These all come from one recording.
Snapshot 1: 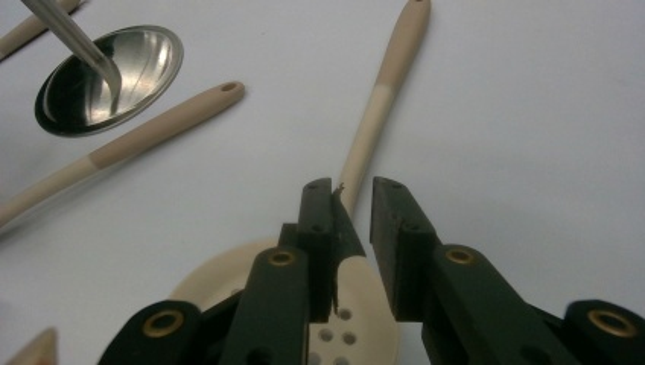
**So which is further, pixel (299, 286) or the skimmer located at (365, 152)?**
the skimmer located at (365, 152)

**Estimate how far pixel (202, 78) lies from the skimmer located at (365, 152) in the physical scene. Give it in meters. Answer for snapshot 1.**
0.174 meters

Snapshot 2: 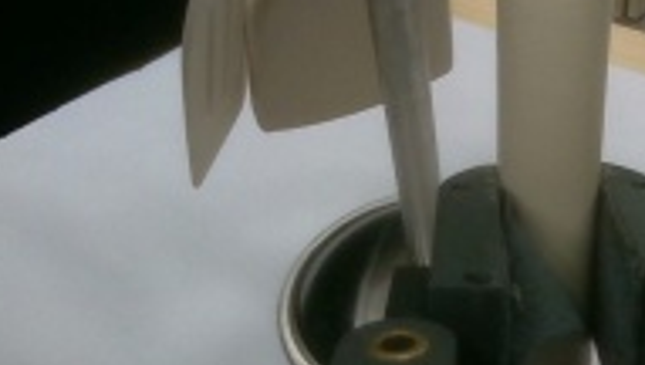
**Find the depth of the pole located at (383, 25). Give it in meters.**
0.257 meters

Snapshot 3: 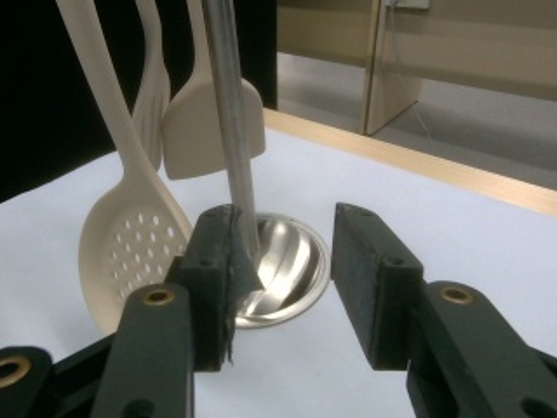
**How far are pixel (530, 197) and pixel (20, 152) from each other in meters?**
0.991 meters

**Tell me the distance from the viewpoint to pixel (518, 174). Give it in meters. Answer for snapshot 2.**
0.079 meters

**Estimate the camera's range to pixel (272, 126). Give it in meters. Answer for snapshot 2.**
0.342 meters

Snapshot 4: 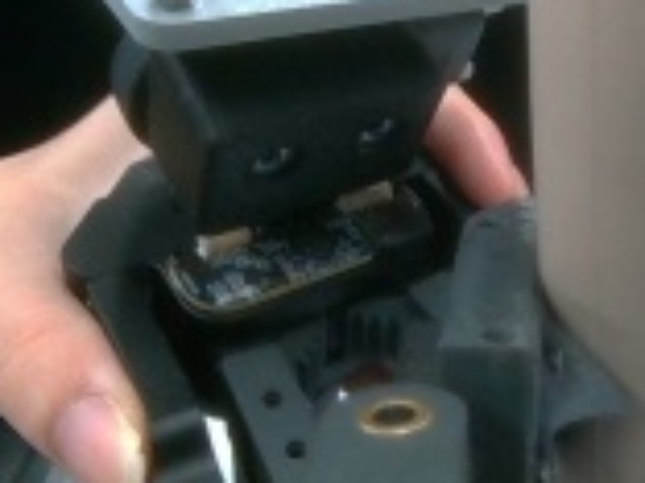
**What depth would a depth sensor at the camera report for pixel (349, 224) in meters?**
0.175 meters

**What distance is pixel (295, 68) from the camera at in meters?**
0.156 meters

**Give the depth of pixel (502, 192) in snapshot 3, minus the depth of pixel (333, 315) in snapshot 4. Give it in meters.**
0.289 meters

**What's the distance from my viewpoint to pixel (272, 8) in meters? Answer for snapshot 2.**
0.295 meters

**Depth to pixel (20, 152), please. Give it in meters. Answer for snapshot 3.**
0.850 meters

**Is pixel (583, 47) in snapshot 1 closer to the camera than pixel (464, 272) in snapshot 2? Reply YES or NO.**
NO

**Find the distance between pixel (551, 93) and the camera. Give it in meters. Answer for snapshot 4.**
0.079 meters

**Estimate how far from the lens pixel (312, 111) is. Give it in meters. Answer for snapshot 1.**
0.250 meters

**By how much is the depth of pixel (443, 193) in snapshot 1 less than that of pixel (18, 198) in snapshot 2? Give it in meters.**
0.263 meters

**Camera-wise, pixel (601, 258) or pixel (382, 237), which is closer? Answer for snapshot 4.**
pixel (601, 258)

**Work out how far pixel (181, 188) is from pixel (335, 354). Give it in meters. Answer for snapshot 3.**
0.273 meters

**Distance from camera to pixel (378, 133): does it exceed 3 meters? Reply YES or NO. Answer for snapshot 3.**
NO

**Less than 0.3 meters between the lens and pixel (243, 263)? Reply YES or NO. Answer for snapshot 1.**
YES

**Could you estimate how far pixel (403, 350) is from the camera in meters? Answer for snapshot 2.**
0.069 meters

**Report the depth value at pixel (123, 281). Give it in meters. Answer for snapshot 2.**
0.391 meters

